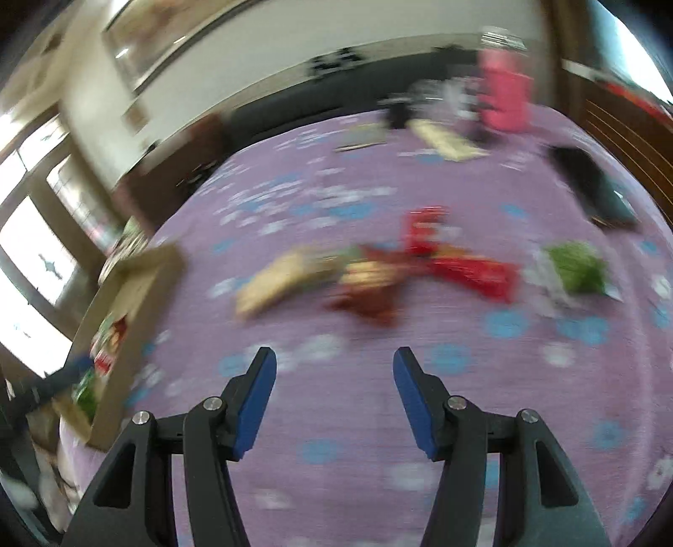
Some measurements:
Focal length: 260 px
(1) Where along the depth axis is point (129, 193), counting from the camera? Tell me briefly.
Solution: Roughly 37.3 inches.
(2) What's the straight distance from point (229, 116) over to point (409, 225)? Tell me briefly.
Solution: approx 76.7 inches
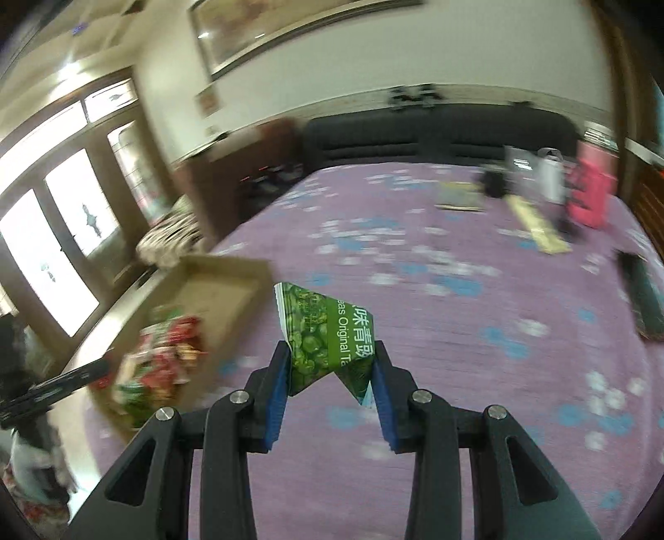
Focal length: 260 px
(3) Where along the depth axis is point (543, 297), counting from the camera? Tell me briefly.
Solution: Roughly 8.5 inches.
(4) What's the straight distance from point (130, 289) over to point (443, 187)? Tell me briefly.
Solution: approx 121.6 inches
